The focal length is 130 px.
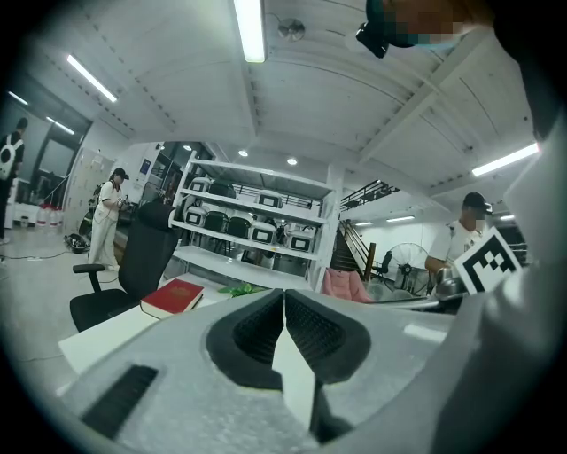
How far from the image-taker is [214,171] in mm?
1778

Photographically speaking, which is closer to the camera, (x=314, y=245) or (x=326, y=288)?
(x=326, y=288)

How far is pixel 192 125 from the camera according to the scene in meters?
2.096

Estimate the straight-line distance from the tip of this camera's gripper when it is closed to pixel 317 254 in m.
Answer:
1.883

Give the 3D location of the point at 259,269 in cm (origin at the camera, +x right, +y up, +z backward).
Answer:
(-36.4, -65.3, -188.7)

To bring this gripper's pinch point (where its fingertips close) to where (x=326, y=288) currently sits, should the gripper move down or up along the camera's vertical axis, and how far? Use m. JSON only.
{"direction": "down", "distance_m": 0.776}

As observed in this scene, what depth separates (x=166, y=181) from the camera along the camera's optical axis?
163.11 inches

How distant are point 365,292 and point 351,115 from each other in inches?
99.48

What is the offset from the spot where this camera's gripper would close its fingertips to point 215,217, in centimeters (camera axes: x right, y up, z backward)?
(-89.0, 14.2, -151.2)

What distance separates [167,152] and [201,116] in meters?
3.606

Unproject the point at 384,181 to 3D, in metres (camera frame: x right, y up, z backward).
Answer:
(2.058, 0.883, -2.292)

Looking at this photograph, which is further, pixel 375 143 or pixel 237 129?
pixel 237 129

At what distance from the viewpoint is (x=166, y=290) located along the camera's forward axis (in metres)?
0.446

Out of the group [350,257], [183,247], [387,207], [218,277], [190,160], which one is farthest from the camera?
[350,257]

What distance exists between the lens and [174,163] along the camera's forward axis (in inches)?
168.14

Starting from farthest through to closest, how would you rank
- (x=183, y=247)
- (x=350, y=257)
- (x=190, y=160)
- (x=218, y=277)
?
(x=350, y=257) > (x=218, y=277) > (x=183, y=247) > (x=190, y=160)

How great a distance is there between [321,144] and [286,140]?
2.095ft

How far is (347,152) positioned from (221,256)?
2.855 metres

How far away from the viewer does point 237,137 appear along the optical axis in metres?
2.198

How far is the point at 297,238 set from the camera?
66.36 inches

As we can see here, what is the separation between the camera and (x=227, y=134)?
2.184 m

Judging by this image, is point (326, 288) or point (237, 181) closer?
point (326, 288)

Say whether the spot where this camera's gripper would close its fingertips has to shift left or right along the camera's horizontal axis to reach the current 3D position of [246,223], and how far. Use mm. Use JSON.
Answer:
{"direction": "left", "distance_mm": 491}

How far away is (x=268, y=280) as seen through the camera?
1.555m

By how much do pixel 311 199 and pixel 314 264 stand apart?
1.040m

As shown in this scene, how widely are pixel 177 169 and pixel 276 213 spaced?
19.043ft

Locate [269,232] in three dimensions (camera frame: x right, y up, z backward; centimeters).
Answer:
(-17.3, -9.9, -161.1)
